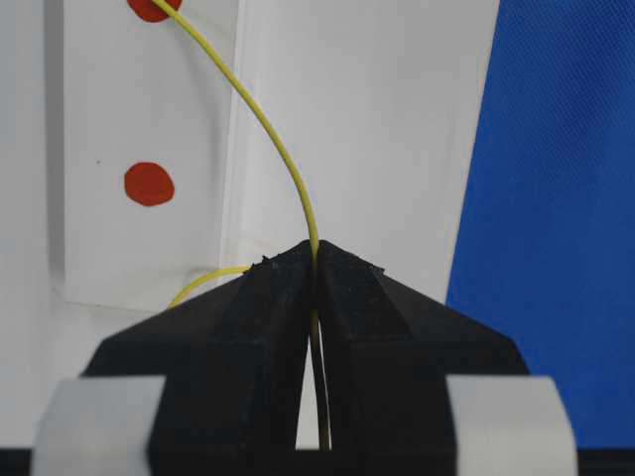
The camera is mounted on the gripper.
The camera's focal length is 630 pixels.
Estimate the distance from the camera to the point at (196, 430).
Answer:
6.2 centimetres.
Estimate the distance from the camera to the point at (452, 237).
Answer:
25.1 centimetres.
Estimate the distance from the camera to the point at (15, 165).
Answer:
23.7 centimetres.
Estimate the distance from the camera to the point at (145, 362).
Answer:
7.2 centimetres.
